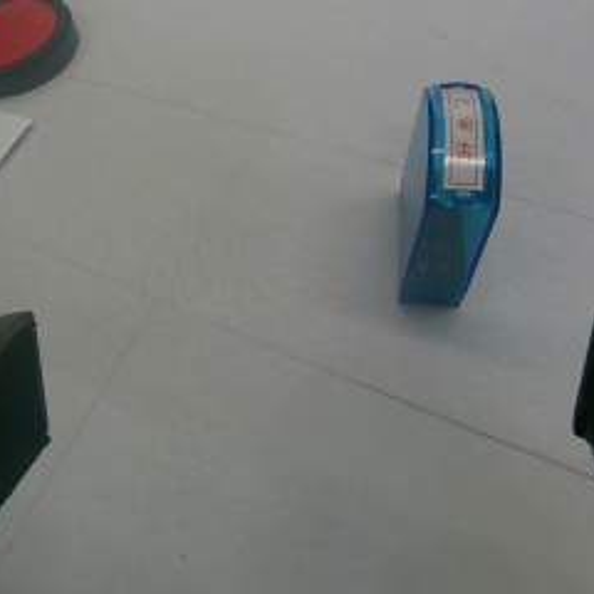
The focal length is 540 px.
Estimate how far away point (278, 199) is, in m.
0.217
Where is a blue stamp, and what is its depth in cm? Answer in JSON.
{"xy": [449, 191], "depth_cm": 14.1}
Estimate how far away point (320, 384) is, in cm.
17.8
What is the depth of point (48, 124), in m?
0.255
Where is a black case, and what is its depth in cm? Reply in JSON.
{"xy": [6, 43], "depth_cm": 27.0}
